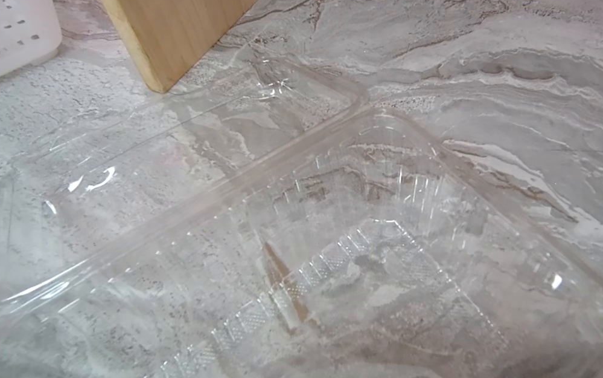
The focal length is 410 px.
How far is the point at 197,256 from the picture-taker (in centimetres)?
21.8

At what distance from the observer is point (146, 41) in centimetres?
27.8

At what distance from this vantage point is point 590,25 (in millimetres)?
285

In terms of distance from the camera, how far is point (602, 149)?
0.705 feet

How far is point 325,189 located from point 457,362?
10.9 centimetres

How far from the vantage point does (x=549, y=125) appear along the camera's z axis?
23.2 cm

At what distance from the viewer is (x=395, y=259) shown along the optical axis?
197 mm

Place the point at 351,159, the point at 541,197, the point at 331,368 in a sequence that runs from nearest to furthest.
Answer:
the point at 331,368, the point at 541,197, the point at 351,159

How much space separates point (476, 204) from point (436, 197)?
0.071 feet

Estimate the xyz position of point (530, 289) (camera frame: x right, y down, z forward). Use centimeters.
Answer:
(10.7, 4.4, 17.5)

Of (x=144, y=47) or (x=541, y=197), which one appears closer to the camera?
(x=541, y=197)

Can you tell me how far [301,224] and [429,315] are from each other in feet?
0.259

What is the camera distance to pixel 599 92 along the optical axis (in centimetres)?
24.2

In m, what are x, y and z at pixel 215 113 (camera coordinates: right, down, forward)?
(-0.054, -0.047, 0.283)

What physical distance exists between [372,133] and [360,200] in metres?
0.049

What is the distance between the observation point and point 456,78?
270 mm

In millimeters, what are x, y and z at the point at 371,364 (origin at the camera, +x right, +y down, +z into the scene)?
(31, 69, 170)

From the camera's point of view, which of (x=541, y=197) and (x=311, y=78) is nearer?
(x=541, y=197)

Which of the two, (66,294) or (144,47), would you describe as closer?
(66,294)

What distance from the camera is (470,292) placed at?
0.590ft

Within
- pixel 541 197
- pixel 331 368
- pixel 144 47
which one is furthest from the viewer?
pixel 144 47

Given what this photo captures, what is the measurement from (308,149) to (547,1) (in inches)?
9.52

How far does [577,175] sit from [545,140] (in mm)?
28
